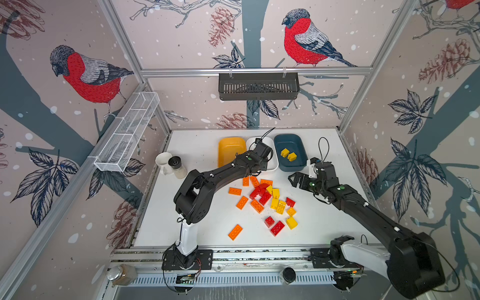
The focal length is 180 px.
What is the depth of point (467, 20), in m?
0.534
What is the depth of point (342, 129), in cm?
125.4
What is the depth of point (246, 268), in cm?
73.2
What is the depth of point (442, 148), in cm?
61.3
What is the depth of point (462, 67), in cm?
54.7
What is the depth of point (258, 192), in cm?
92.3
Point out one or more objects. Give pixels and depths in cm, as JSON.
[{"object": "glass jar", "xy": [122, 274], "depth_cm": 63.7}, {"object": "red lego brick", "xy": [275, 230], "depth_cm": 81.4}, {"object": "white cup", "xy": [162, 159], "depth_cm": 96.0}, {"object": "red lego brick", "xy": [290, 202], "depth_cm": 88.0}, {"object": "orange lego brick", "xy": [242, 202], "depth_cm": 90.2}, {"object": "orange lego brick", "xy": [236, 230], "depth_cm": 81.6}]
